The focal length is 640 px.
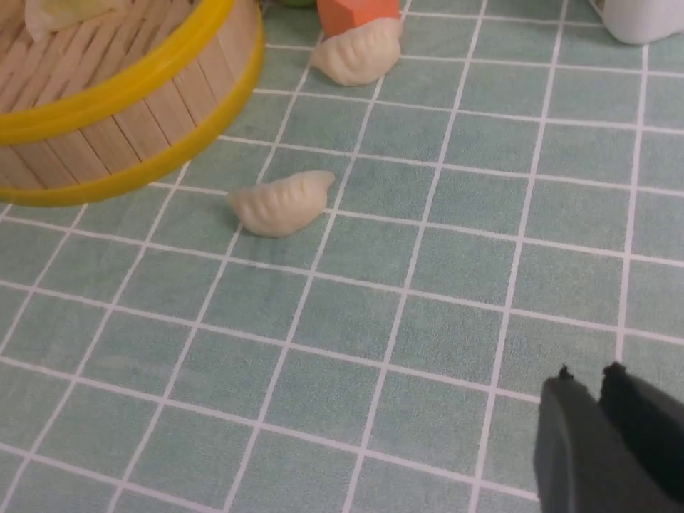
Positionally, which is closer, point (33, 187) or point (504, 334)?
point (504, 334)

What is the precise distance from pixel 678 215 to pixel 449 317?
122 mm

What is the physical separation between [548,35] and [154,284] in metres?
0.27

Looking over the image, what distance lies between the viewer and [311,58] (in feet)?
1.31

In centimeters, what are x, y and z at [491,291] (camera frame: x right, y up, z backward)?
(7.1, -1.6, -30.9)

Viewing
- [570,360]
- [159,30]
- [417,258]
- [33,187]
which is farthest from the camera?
[159,30]

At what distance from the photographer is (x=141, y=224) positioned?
1.180 feet

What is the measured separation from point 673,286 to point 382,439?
14.9 cm

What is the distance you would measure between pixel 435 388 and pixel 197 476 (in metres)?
0.11

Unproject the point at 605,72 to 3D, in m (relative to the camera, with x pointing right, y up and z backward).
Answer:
(0.149, 0.105, -0.374)

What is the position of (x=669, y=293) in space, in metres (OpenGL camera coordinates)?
(0.147, -0.017, -0.297)

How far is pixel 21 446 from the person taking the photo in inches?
11.70

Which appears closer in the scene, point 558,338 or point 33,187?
point 558,338

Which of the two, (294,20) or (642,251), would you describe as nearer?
(642,251)

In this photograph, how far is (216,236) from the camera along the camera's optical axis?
0.35 meters

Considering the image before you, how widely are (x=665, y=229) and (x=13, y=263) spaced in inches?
13.40

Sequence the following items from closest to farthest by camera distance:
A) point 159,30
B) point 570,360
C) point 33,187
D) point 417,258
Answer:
point 570,360, point 417,258, point 33,187, point 159,30

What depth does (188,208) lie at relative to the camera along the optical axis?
36.1 cm

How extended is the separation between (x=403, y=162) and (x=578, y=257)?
10.5cm

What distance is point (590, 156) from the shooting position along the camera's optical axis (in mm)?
344

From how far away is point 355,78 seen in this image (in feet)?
1.28

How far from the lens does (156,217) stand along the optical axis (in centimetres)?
36.1

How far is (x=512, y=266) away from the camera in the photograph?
0.32 m
